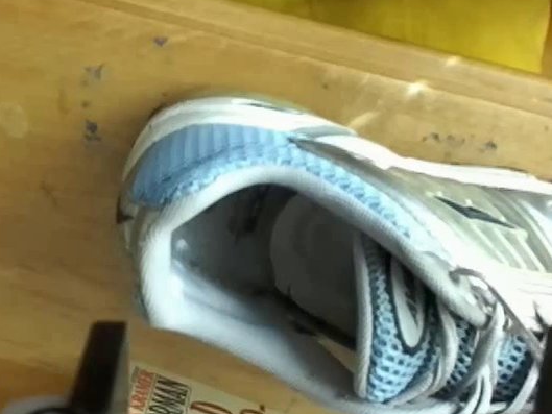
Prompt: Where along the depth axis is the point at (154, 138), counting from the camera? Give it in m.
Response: It's 0.283 m away.

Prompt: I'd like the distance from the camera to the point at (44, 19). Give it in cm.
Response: Approximately 32.5 cm.

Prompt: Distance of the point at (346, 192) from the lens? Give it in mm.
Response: The point at (346, 192) sits about 253 mm away.

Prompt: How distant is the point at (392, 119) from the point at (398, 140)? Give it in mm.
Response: approx 9 mm

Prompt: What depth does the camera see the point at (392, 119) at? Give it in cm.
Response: Roughly 33.6 cm.

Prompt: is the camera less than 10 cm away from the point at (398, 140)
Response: No.

